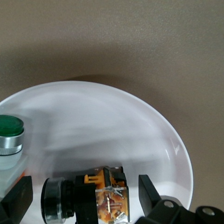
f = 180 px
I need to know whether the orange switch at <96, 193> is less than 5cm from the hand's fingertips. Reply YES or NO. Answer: YES
